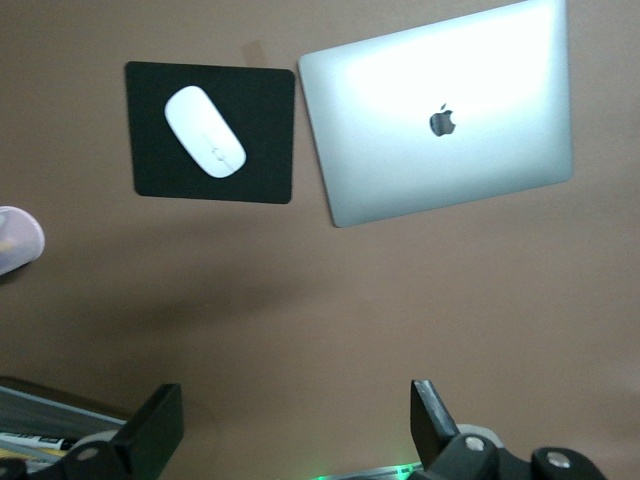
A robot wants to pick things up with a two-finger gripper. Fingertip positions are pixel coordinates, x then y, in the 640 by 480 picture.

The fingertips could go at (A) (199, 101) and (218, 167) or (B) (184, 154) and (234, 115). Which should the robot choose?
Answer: B

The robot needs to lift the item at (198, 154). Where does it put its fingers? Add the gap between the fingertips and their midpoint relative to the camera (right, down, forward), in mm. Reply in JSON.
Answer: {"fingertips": [[183, 151], [232, 114]], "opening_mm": 77, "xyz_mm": [-142, -136, 474]}

